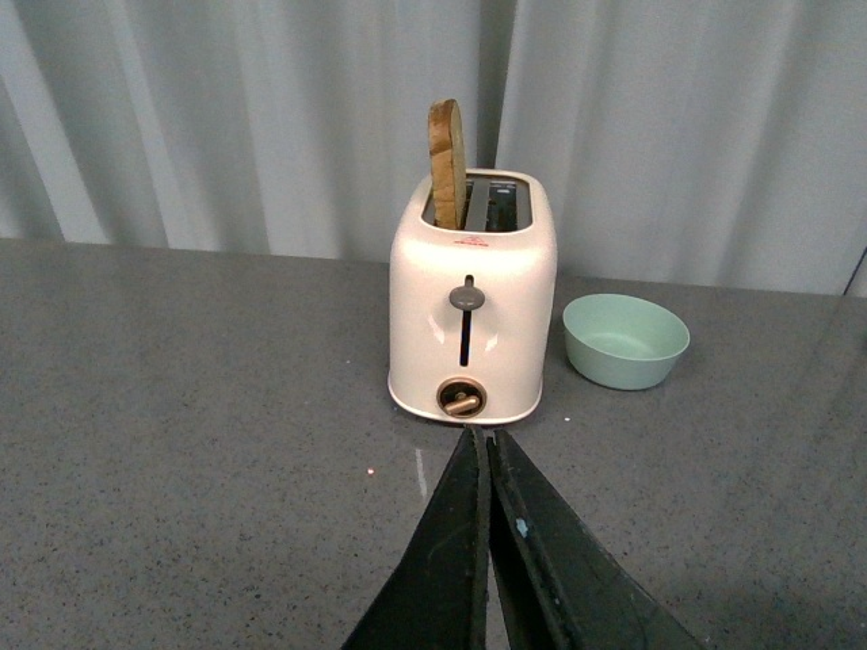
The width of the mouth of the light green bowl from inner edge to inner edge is 121 mm.
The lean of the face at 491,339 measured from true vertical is 0 deg.
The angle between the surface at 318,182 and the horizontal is 83 deg.
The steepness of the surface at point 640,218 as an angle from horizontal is 83 deg.
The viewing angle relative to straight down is 60 deg.
